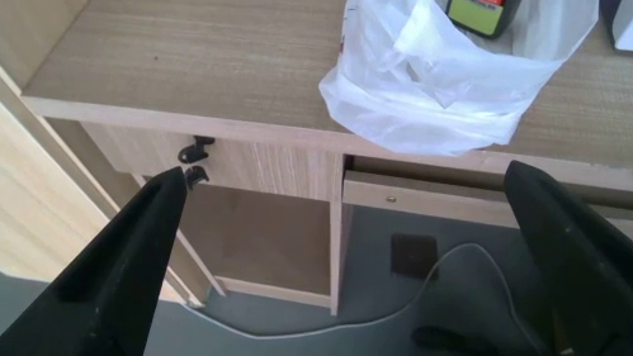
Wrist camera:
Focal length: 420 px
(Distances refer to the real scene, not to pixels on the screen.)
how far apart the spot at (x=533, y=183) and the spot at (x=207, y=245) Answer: They're about 75.4 cm apart.
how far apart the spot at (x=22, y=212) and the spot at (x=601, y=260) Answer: They're about 64.5 cm apart.
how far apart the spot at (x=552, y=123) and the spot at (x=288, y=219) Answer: They're about 59.8 cm apart.
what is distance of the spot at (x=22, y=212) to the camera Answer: I'd estimate 54.1 cm.
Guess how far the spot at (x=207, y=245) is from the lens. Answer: Approximately 80.5 cm.
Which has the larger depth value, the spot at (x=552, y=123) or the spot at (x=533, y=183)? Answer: The spot at (x=552, y=123) is farther.
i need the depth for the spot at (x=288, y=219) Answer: 86.6 cm from the camera.
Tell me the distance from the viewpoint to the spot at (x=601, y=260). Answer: Close to 8.8 cm.
